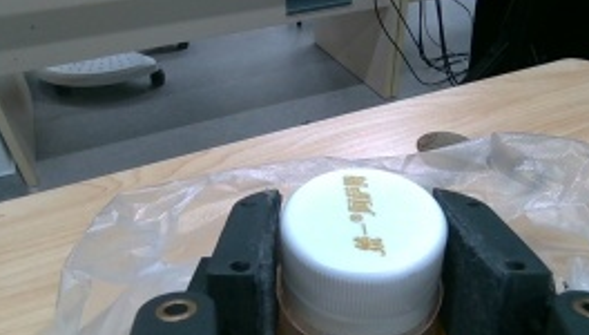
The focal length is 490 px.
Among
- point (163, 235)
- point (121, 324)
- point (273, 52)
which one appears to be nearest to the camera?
point (121, 324)

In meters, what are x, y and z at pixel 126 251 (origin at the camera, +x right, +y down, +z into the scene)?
(-0.068, 0.034, 0.195)

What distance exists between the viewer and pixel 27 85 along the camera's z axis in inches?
71.04

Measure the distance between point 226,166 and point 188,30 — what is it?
3.445ft

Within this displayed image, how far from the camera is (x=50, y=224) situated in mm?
337

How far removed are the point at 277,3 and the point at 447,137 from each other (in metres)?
1.09

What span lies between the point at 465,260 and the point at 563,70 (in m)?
0.52

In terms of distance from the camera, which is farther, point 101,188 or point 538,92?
point 538,92

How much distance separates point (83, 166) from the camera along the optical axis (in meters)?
1.46

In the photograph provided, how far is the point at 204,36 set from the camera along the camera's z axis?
1.37 m

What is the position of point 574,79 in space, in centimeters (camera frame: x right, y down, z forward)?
(28.5, -8.9, 49.2)

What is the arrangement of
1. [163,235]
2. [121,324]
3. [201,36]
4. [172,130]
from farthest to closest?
1. [172,130]
2. [201,36]
3. [163,235]
4. [121,324]

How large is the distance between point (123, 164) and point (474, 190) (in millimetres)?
1358

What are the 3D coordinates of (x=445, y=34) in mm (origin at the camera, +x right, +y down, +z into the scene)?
(547, -479, 1782)

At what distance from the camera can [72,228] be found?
334 millimetres

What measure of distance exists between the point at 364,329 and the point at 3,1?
4.345ft

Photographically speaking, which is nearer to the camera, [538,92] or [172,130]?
[538,92]

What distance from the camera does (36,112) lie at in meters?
1.72

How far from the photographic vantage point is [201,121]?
5.394 ft

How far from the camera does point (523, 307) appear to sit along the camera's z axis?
69 millimetres

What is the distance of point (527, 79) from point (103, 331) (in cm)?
47.3

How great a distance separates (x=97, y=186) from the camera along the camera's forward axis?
1.221ft

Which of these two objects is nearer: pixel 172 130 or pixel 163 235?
pixel 163 235
